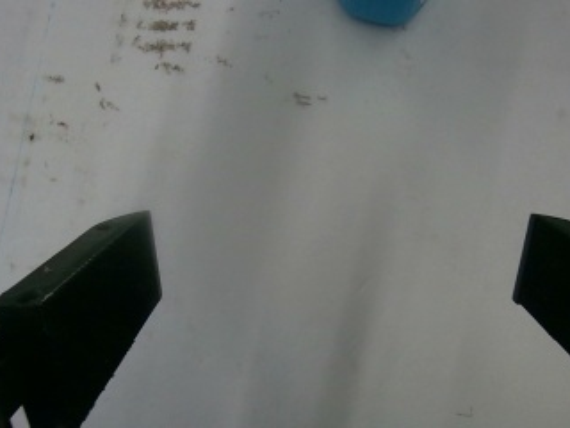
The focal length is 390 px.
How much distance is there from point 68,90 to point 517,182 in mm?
225

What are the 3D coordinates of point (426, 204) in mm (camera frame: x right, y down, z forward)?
(67, -5, 181)

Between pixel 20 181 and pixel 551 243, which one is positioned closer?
pixel 551 243

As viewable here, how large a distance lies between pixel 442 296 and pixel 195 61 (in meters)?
0.17

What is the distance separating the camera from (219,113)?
0.19m

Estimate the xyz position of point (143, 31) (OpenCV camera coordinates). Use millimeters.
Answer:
(-71, -92, 197)

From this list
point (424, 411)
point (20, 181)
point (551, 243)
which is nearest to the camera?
point (551, 243)

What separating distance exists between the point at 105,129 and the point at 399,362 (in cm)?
18.2

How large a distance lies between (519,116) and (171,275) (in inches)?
7.22

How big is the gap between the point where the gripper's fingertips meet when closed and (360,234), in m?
0.07

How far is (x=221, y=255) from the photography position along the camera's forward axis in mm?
187

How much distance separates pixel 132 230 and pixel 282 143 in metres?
0.11

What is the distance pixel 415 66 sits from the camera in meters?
0.19

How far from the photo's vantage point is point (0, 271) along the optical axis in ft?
0.64

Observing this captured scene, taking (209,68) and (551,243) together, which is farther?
(209,68)

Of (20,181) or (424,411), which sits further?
(20,181)

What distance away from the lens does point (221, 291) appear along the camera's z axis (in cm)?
18.5

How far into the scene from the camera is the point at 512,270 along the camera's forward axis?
0.18 meters

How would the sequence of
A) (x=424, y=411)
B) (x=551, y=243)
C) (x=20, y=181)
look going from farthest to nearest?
(x=20, y=181)
(x=424, y=411)
(x=551, y=243)

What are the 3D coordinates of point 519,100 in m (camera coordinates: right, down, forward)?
(0.113, -0.054, 0.181)

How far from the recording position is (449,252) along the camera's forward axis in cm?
17.9

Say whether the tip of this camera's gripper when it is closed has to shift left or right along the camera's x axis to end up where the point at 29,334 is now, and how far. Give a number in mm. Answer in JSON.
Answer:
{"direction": "left", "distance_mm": 54}

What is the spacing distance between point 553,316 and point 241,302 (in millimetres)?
131

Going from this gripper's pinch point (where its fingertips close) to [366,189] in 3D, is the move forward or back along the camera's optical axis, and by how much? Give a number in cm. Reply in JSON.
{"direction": "forward", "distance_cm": 7.0}

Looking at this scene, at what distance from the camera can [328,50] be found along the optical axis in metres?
0.19

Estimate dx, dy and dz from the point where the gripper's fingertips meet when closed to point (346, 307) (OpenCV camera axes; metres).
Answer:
(0.016, 0.036, 0.068)

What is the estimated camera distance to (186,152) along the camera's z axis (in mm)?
191
